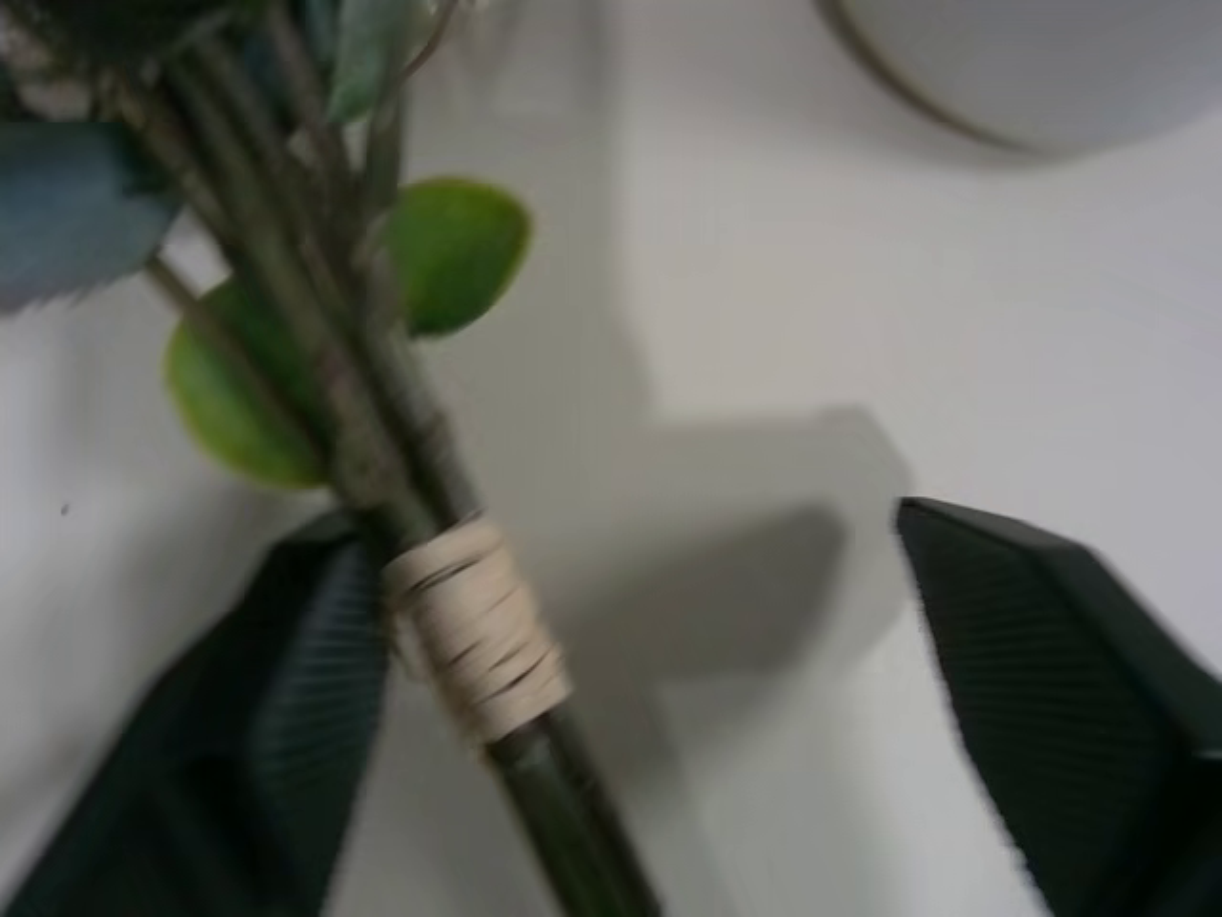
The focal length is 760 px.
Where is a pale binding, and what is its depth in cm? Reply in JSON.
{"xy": [478, 629], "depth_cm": 8.3}
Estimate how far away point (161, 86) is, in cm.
7.7
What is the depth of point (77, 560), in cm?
10.9
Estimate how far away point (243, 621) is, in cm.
6.8
